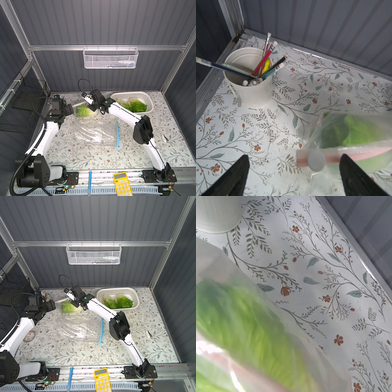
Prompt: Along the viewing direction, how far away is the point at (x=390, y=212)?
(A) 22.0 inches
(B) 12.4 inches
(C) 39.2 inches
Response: B

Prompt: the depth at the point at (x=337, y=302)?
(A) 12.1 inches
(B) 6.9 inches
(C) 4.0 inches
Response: A

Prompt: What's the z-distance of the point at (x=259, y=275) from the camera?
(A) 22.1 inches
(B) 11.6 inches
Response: B

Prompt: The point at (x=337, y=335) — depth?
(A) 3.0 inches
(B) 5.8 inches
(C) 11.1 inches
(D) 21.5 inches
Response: C

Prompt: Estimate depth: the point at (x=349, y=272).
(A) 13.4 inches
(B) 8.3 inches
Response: A

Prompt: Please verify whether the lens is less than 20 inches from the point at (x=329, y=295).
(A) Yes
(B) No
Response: A

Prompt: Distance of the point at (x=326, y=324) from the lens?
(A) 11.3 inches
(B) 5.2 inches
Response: A

